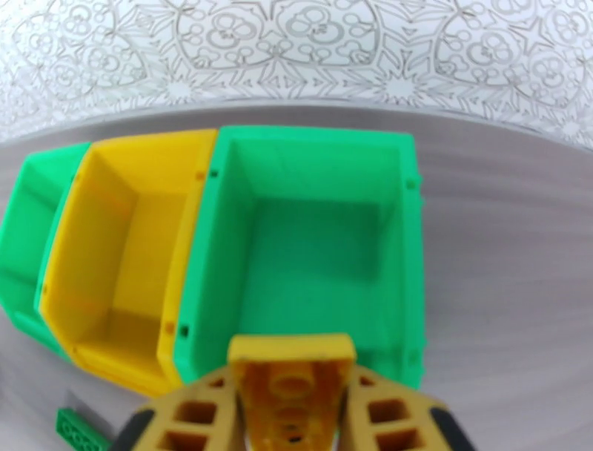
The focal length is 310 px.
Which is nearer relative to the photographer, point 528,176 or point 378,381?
point 378,381

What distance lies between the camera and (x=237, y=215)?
0.653 ft

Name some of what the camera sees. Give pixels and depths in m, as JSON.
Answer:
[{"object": "yellow bin", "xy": [126, 252], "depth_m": 0.246}, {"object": "yellow lego", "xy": [290, 361], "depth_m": 0.066}]

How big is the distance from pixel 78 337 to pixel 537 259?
1.267 ft

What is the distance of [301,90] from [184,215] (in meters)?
0.204

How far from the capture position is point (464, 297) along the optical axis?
205mm

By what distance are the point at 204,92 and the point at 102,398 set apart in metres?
0.337

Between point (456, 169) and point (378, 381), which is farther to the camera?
point (456, 169)

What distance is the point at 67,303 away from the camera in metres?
0.175

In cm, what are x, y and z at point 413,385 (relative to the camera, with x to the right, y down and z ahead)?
(5.5, 7.3, 12.2)

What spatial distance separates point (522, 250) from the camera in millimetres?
209

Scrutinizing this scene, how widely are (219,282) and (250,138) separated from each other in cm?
8.7

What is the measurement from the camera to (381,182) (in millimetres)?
203

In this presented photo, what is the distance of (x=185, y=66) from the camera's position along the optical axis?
0.280 metres

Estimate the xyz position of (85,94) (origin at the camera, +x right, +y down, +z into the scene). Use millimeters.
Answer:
(-282, -179, 313)

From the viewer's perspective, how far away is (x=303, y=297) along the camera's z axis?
0.718 ft

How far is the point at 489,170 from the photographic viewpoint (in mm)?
239

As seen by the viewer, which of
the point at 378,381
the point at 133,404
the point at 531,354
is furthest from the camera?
the point at 133,404
